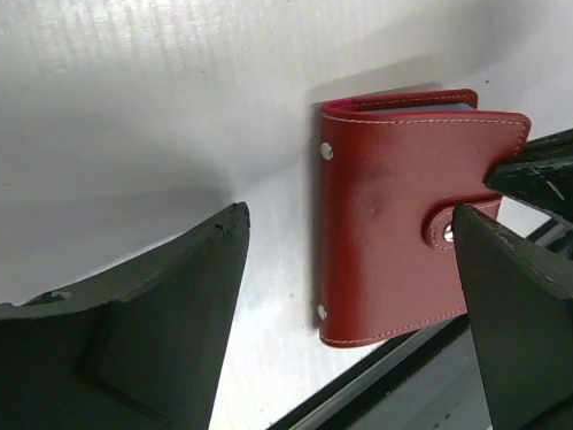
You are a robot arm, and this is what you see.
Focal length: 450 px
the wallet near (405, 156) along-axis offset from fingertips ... 0.9 in
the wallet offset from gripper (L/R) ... right: 0.8 in
